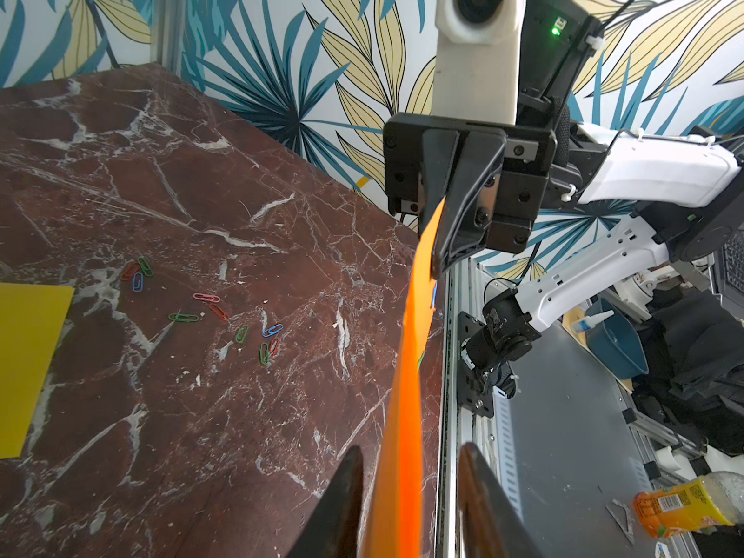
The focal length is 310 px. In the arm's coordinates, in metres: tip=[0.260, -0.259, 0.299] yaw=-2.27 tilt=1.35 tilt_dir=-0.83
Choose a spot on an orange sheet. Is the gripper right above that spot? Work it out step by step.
Orange sheet: at (395, 512)
Spot straight below the gripper: below the image
Gap right in the image ≈ -0.016 m
Gap up in the image ≈ -0.020 m (as if seen from straight overhead; perspective puts the point's pixel above the landing spot)
Image right, in the arm's axes = (cos(yaw), sin(yaw)) = (cos(-2.27), sin(-2.27)) = (-0.644, -0.765)
Image up, in the arm's axes = (-sin(yaw), cos(yaw)) = (0.765, -0.644)
Move = gap right * image right + gap up * image up = -0.016 * (-0.644, -0.765) + (-0.020) * (0.765, -0.644) = (-0.005, 0.025) m
Target = tip + move = (0.260, -0.259) + (-0.005, 0.025) = (0.255, -0.234) m
Length of the move = sqrt((-0.005)^2 + 0.025^2) = 0.025 m
Lined up (within 0.02 m)? 0.025 >= 0.02, so no
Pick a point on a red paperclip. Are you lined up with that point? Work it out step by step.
Red paperclip: at (134, 268)
Spot straight below the gripper: below the image
Gap right in the image ≈ -0.207 m
Gap up in the image ≈ 0.240 m
Image right, in the arm's axes = (cos(yaw), sin(yaw)) = (cos(-2.27), sin(-2.27)) = (-0.644, -0.765)
Image up, in the arm's axes = (-sin(yaw), cos(yaw)) = (0.765, -0.644)
Move = gap right * image right + gap up * image up = -0.207 * (-0.644, -0.765) + 0.240 * (0.765, -0.644) = (0.317, 0.004) m
Target = tip + move = (0.260, -0.259) + (0.317, 0.004) = (0.577, -0.255) m
Length of the move = sqrt(0.317^2 + 0.004^2) = 0.317 m
Lined up (within 0.02 m)? 0.317 >= 0.02, so no
